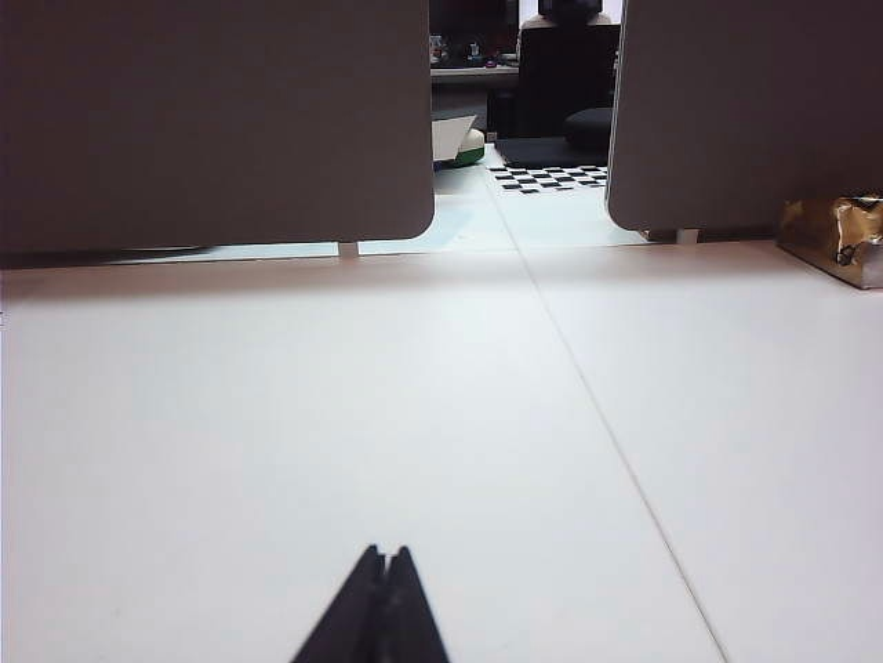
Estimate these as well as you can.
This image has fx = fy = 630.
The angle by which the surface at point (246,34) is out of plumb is 4 degrees.
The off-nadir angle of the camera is 64 degrees.
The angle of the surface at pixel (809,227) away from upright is 6 degrees.
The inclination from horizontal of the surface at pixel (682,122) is 86 degrees.
